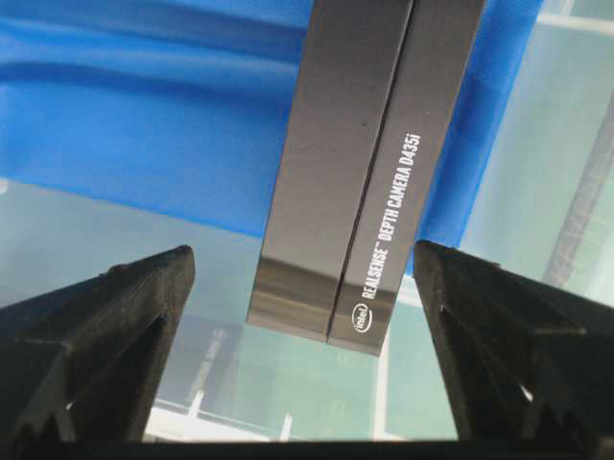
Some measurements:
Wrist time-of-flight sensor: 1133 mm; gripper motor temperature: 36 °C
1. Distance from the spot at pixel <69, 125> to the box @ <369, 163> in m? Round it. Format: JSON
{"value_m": 0.17}
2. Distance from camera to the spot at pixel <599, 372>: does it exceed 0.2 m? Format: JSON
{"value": false}
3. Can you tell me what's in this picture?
A dark grey box with white lettering lies partly over a bright blue surface and a pale, see-through-looking one, with two black gripper fingers reaching in from the bottom corners.
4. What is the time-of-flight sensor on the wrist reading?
The wrist time-of-flight sensor reads 1133 mm.
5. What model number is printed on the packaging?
It says D435i.
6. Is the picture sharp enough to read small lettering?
Yes, the white lettering in the middle is clear and easy to read.
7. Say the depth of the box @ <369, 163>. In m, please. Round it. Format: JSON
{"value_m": 0.21}
